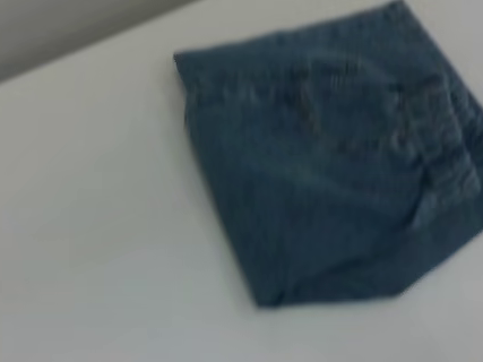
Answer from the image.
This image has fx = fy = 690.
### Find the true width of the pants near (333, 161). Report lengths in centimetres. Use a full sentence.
Side to side, the width of the pants near (333, 161) is about 26.9 centimetres.

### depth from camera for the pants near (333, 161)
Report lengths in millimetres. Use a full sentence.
The range from the camera to the pants near (333, 161) is 622 millimetres.

